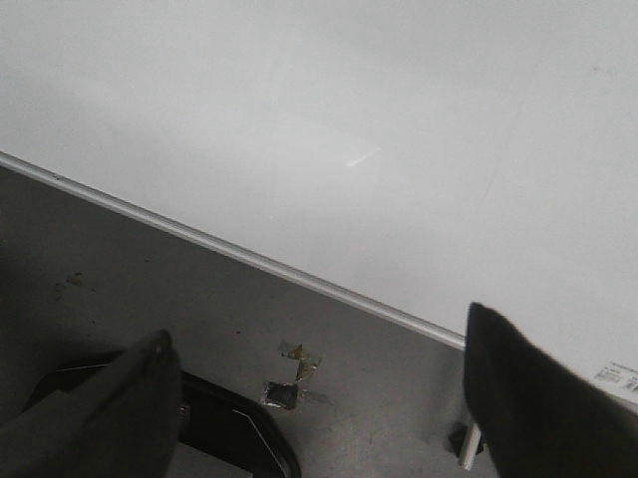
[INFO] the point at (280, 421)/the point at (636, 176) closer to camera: point at (636, 176)
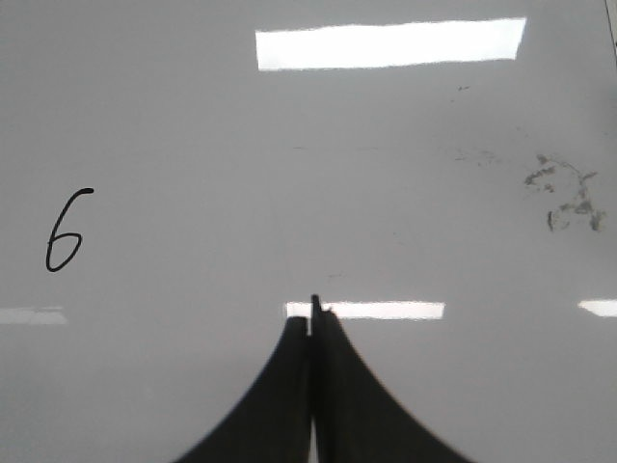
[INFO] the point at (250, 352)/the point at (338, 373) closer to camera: point at (338, 373)
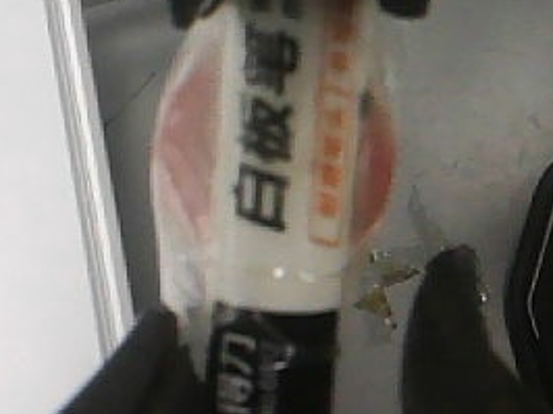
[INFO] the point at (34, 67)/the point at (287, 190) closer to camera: point at (287, 190)
